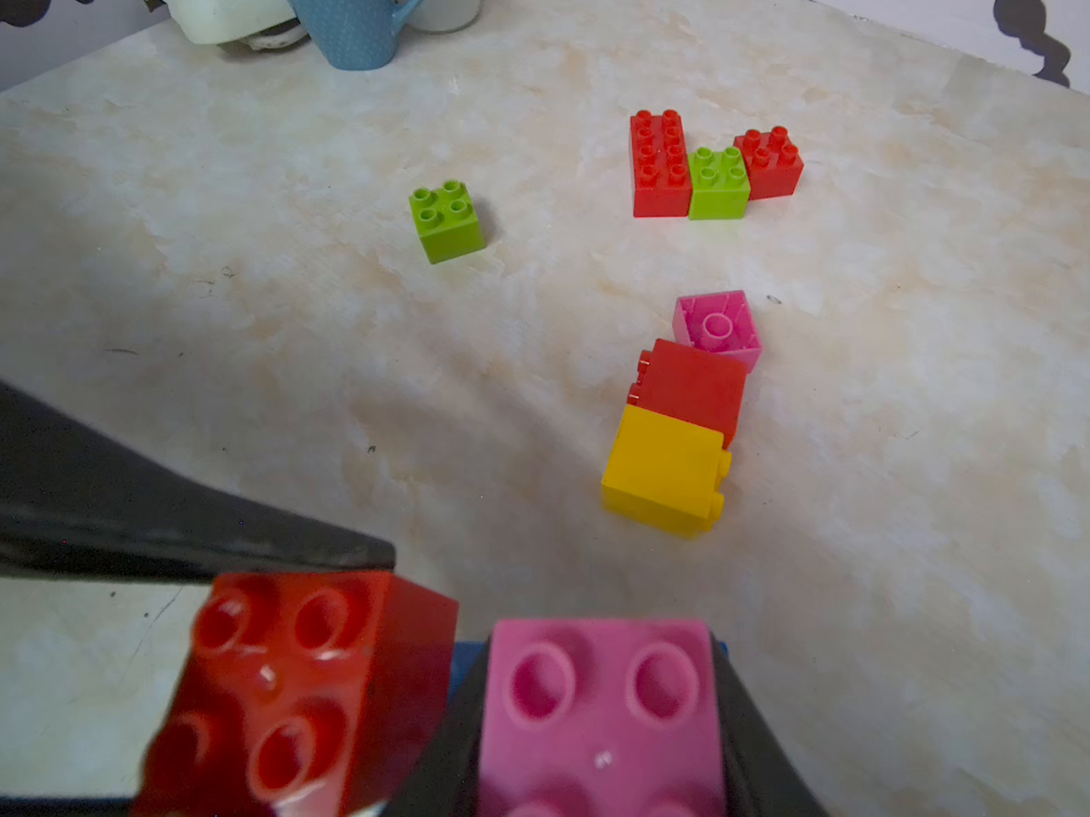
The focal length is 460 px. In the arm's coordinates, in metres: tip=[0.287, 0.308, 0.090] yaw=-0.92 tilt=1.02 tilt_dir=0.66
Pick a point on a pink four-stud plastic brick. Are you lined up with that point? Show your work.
Pink four-stud plastic brick: pixel (602, 733)
Going straight down, the gripper lands at: (604, 652)
Error right in the image ≈ 0.000 m
Error up in the image ≈ -0.011 m
Image right, in the arm's axes = (cos(yaw), sin(yaw)) = (cos(-0.92), sin(-0.92)) = (0.606, -0.796)
Image up, in the arm's axes = (-sin(yaw), cos(yaw)) = (0.796, 0.606)
Move = error right · image right + error up · image up = 0.000 · (0.606, -0.796) + (-0.011) · (0.796, 0.606) = (-0.009, -0.007) m
Goal = tip + move = (0.287, 0.308) + (-0.009, -0.007) = (0.278, 0.301) m
Distance to move = √((-0.009)² + (-0.007)²) = 0.011 m
Lined up (within 0.02 m)? 0.011 < 0.02, so yes
